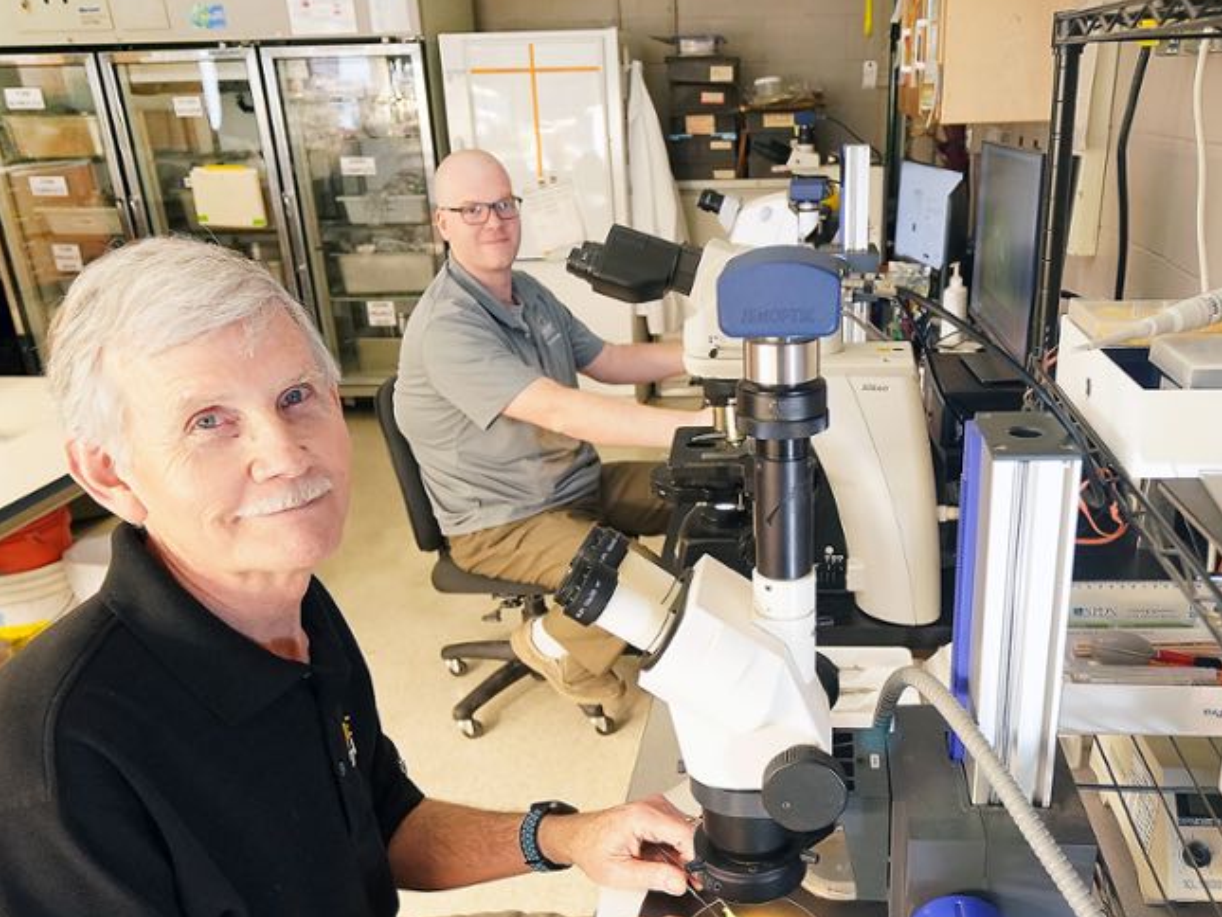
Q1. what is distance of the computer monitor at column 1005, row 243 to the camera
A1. It's roughly 2.08 meters from the lens.

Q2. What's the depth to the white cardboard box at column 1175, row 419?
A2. The white cardboard box at column 1175, row 419 sits about 0.83 meters away.

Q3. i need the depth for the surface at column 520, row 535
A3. I'd estimate 2.42 meters.

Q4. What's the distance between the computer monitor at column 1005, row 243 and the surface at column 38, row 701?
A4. About 1.64 meters.

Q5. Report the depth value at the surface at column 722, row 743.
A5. Approximately 0.77 meters.

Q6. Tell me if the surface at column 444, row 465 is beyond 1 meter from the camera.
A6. Yes

